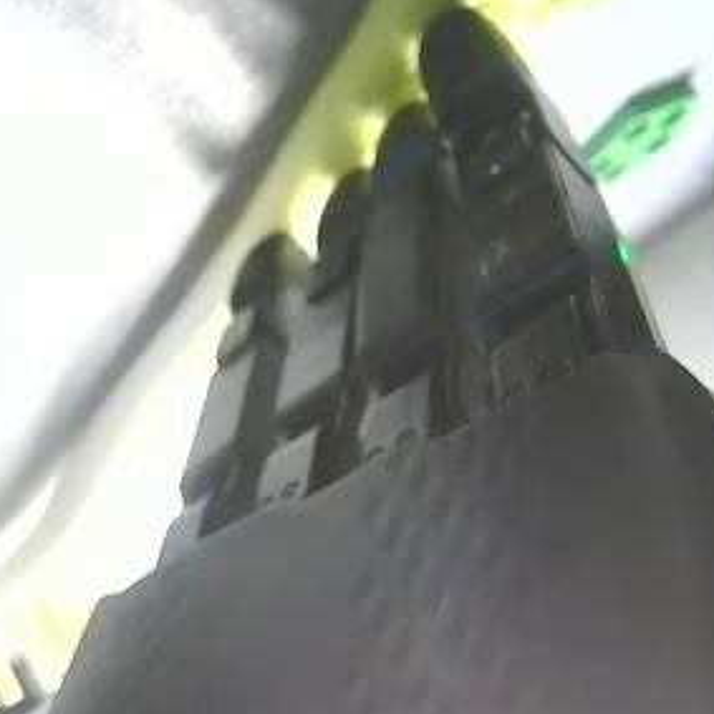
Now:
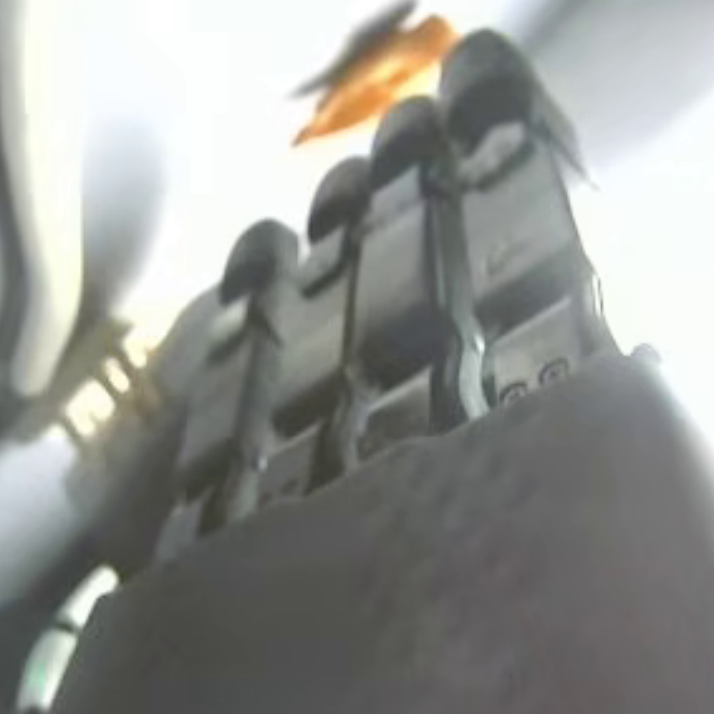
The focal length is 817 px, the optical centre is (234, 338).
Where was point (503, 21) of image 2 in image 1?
hidden
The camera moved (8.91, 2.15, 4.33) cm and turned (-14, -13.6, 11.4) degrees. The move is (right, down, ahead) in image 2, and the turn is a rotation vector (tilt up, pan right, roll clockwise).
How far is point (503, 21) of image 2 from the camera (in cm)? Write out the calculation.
In image 1: hidden, so can't triangulate
Depth: about 39.0 cm
